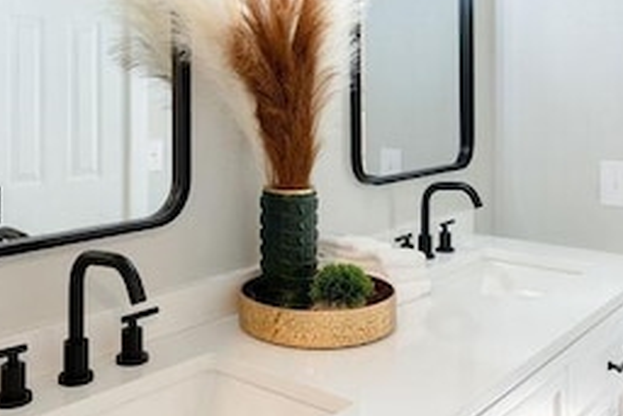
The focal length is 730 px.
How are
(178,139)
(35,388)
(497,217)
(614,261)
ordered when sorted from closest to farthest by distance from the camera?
(35,388), (178,139), (614,261), (497,217)

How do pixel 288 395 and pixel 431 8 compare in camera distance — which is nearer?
pixel 288 395

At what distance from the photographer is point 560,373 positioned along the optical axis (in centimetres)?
138

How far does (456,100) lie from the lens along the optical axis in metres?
2.13

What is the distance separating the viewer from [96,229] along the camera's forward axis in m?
1.19

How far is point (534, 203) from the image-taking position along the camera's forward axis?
7.36 feet

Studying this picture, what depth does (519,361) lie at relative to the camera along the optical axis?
122 centimetres

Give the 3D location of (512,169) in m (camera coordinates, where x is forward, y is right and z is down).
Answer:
(2.27, 0.62, -0.13)

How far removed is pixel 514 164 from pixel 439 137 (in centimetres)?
34

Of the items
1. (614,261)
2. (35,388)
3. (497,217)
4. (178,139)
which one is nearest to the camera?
(35,388)

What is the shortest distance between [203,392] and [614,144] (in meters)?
1.42

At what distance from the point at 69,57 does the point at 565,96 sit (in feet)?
4.97

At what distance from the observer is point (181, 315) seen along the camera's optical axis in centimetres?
133

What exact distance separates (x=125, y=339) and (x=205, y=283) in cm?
23

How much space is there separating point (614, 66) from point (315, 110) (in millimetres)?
1158

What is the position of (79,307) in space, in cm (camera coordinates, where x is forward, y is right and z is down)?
(106, -33, 14)

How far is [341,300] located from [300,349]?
4.4 inches

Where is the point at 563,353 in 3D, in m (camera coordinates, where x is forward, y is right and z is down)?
(1.38, 0.45, 0.25)

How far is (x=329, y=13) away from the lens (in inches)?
47.6

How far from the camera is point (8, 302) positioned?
1.09m

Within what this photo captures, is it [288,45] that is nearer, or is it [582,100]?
[288,45]

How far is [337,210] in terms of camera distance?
5.58 ft
